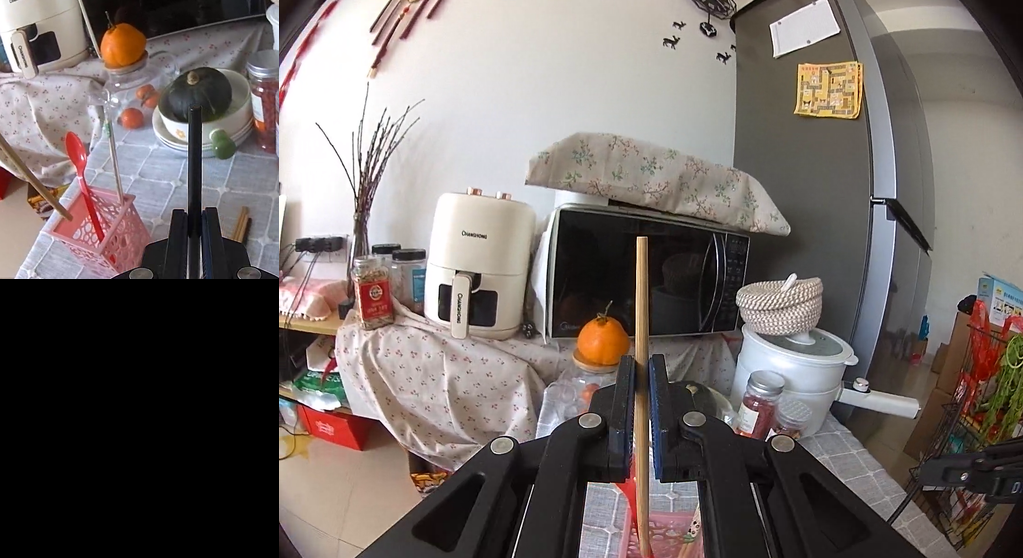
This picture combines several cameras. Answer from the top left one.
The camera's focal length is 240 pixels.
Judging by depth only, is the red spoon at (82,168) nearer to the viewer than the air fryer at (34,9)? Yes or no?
yes
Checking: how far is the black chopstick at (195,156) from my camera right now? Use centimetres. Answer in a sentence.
From the lens, the black chopstick at (195,156) is about 12.7 cm away.
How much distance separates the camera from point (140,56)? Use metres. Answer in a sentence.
The depth of point (140,56) is 0.495 m.
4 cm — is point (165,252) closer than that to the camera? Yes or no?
no
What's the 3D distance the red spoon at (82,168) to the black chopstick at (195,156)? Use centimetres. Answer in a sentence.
Measured point to point, the red spoon at (82,168) and the black chopstick at (195,156) are 21.6 cm apart.
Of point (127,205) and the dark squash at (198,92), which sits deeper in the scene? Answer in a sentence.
Between point (127,205) and the dark squash at (198,92), the greater distance from the camera belongs to the dark squash at (198,92).
